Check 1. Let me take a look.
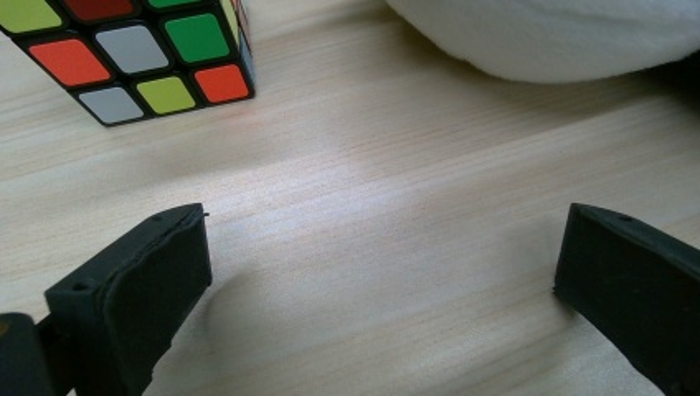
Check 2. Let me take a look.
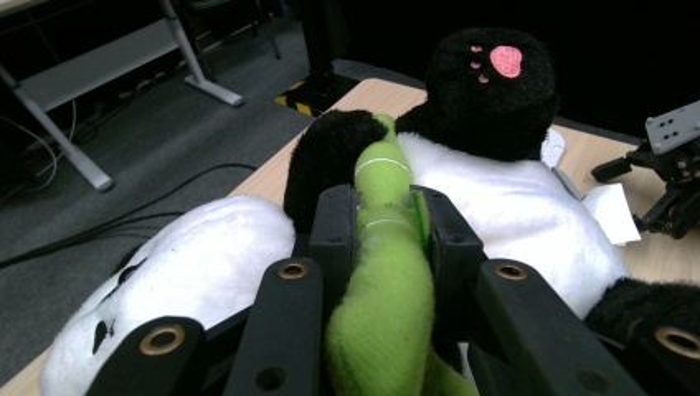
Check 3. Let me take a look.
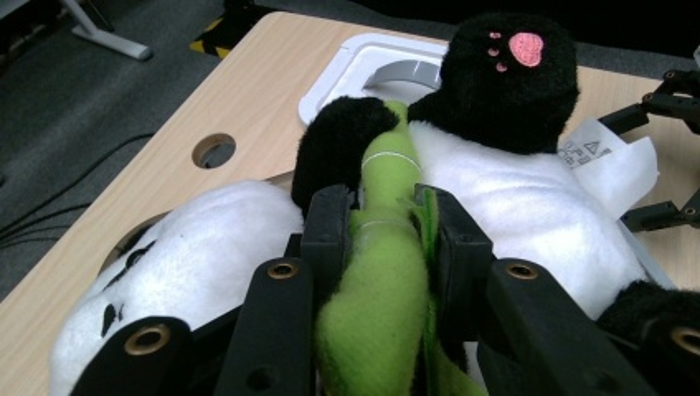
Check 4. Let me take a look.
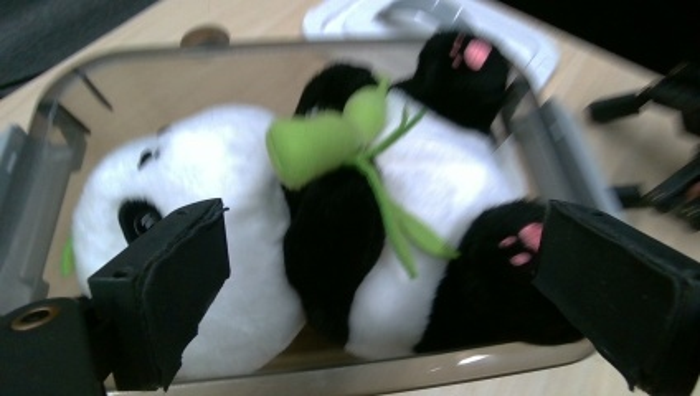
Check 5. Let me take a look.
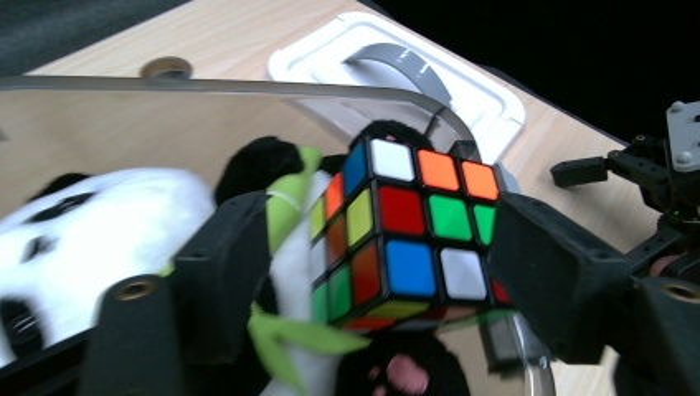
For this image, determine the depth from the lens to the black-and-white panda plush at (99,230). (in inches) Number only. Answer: 5.1
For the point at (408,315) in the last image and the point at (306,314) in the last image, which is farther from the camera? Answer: point at (306,314) in the last image
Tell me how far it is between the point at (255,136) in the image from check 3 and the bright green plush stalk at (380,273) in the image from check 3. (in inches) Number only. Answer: 13.7
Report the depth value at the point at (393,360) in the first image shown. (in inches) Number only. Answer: 3.6
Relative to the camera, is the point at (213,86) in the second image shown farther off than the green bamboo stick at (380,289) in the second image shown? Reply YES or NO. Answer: YES
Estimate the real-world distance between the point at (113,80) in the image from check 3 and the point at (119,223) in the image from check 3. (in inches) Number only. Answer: 59.4
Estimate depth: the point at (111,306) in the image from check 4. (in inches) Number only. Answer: 2.4
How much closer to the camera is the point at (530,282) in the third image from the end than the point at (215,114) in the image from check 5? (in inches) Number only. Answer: 4.4
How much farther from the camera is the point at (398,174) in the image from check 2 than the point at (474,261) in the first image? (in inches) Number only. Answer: 1.4
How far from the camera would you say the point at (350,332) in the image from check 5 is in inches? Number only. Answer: 4.8
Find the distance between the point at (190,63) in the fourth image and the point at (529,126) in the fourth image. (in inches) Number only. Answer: 7.0
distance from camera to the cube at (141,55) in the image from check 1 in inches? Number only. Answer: 4.3
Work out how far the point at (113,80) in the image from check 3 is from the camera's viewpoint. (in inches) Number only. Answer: 60.0
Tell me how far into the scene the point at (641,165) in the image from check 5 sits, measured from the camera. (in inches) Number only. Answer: 10.8
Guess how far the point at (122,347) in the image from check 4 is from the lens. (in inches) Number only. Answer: 2.4
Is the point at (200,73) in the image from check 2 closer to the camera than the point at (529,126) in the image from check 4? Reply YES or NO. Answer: NO
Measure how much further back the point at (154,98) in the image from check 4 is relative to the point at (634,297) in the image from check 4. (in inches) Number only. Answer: 5.4
